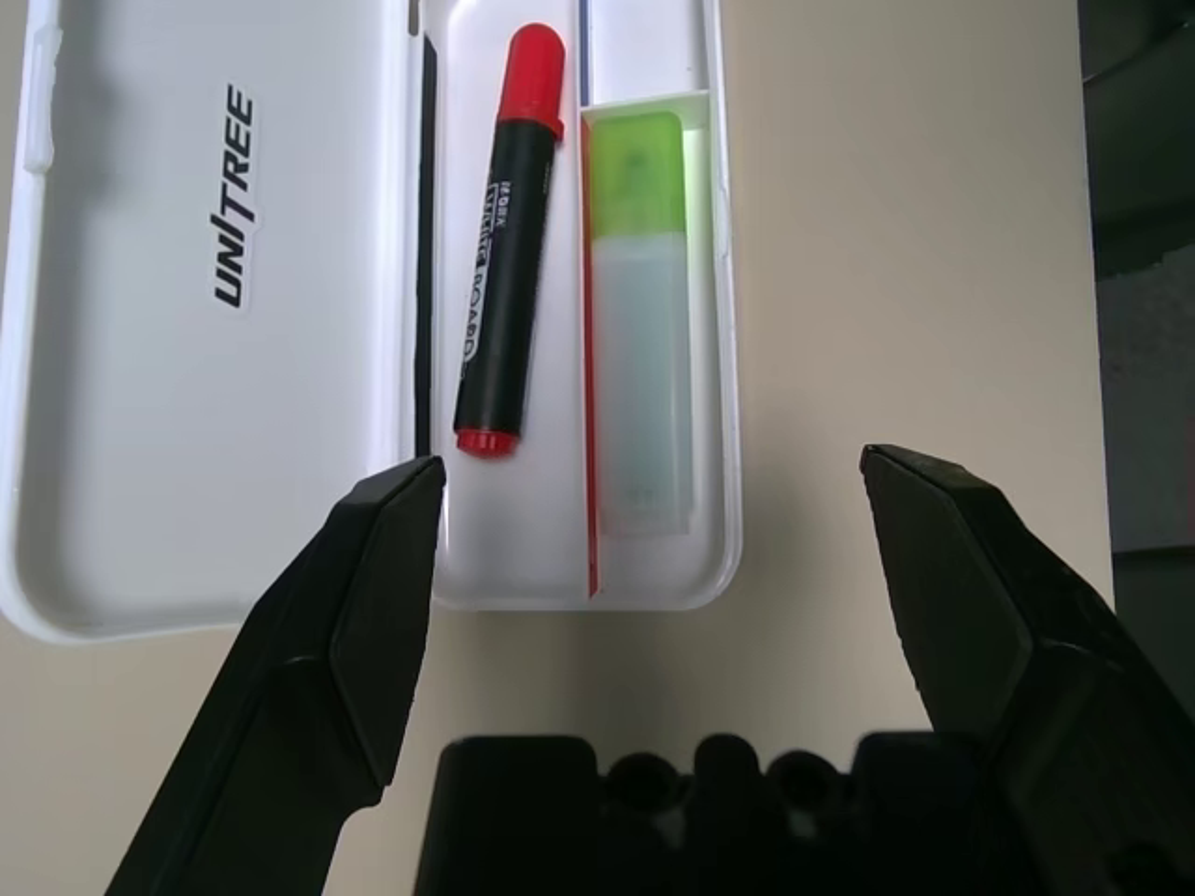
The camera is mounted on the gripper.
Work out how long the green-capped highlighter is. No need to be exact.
Roughly 11 cm

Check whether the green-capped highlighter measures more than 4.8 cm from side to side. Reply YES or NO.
NO

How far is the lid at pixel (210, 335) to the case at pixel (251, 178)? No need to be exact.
Roughly 4 cm

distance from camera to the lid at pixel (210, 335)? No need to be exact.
Roughly 16 cm

